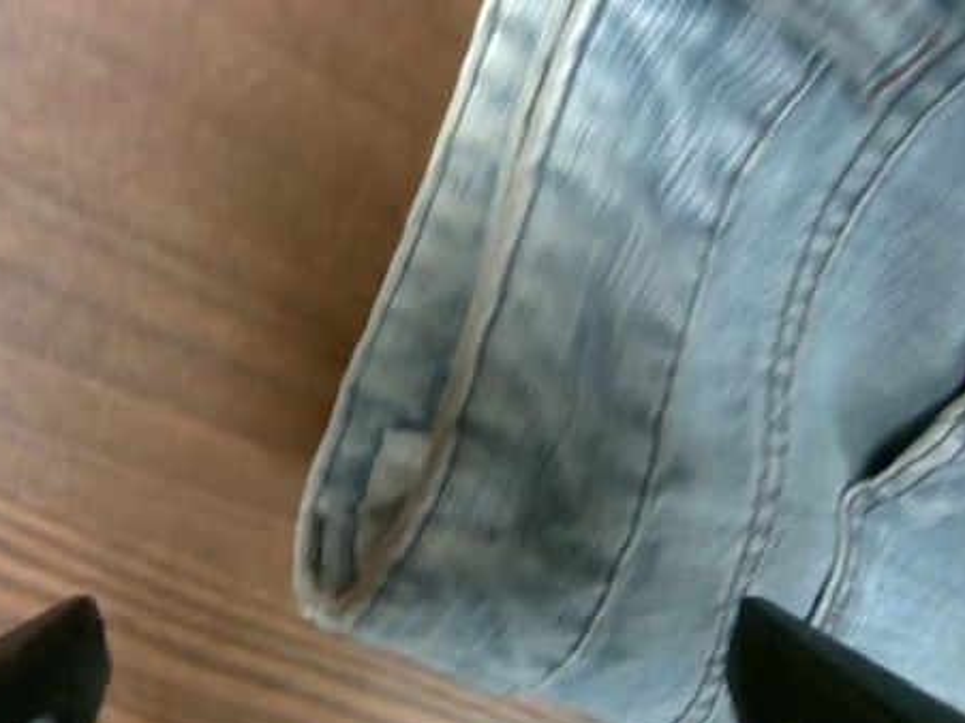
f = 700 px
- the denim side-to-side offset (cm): right by 6.7
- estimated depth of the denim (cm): 15.3
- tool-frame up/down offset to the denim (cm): up by 0.5
